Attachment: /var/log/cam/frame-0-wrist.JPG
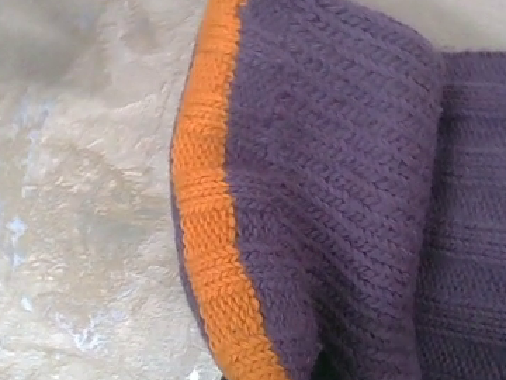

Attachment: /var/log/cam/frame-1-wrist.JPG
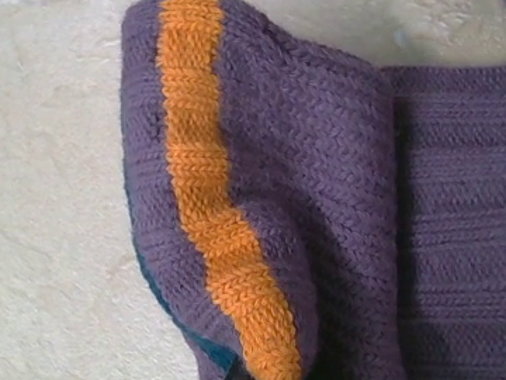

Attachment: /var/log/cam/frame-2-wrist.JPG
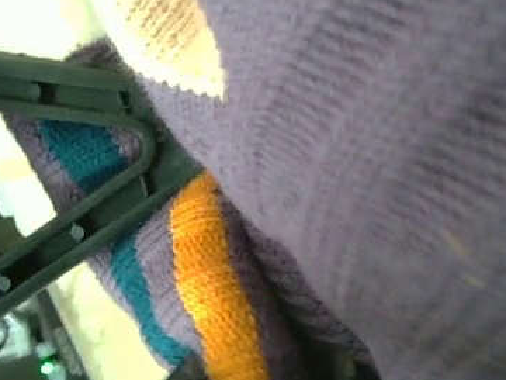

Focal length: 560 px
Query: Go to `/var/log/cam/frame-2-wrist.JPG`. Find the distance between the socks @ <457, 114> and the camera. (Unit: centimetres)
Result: 5.0 cm
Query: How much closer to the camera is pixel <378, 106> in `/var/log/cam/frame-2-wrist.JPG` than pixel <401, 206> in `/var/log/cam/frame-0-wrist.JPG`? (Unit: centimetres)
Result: 3.4 cm
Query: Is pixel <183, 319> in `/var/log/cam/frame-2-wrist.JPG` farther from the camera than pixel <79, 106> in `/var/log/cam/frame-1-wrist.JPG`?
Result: No
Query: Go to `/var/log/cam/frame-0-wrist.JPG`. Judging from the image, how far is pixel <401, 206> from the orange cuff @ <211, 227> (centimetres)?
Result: 3.1 cm
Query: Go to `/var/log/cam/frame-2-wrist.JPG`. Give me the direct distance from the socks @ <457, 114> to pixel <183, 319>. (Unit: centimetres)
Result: 5.3 cm
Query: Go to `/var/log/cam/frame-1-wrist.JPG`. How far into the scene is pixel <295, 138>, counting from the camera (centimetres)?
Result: 9.3 cm
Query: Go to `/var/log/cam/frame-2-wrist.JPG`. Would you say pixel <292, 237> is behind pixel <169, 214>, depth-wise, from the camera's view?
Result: No
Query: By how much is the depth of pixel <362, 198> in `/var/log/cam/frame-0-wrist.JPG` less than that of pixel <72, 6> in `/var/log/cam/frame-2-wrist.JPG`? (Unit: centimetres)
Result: 13.7 cm
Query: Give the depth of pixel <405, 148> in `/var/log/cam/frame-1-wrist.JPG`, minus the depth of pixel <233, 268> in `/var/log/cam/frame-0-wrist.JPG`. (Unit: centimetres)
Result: 2.5 cm
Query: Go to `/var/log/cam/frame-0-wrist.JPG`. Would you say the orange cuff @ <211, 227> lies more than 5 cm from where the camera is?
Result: Yes
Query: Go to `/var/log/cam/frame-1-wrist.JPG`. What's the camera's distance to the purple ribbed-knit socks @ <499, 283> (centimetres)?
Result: 9.3 cm
